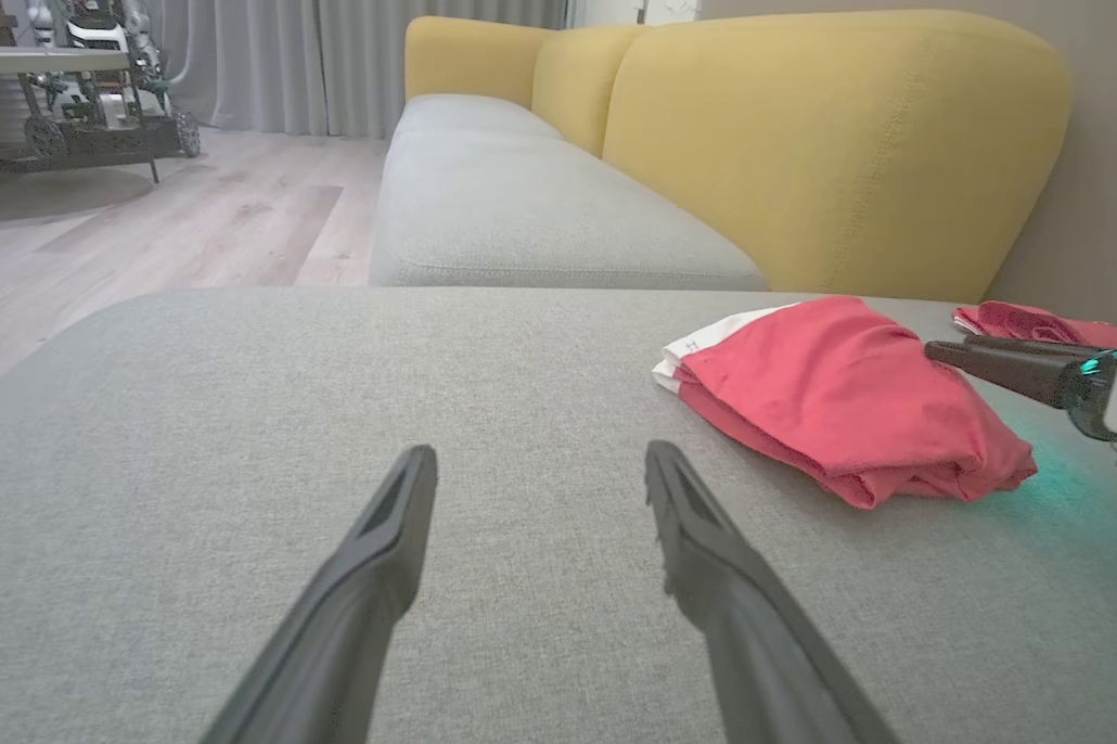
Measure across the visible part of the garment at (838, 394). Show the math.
Actual span ≈ 17.5 cm
Edges: (720, 321), (992, 490)
Apparent span = √((992 − 720)² + (490 − 321)²) = 320 px
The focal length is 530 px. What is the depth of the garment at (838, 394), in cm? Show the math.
Distance from the camera = focal length × actual span / apparent span = 530 × 17.5 / 320 = 29.0 cm
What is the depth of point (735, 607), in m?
0.070
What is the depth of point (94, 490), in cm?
24.8
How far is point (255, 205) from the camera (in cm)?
196.8
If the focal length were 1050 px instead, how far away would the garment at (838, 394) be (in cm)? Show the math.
Distance from the camera = focal length × actual span / apparent span = 1050 × 17.5 / 320 = 57.4 cm
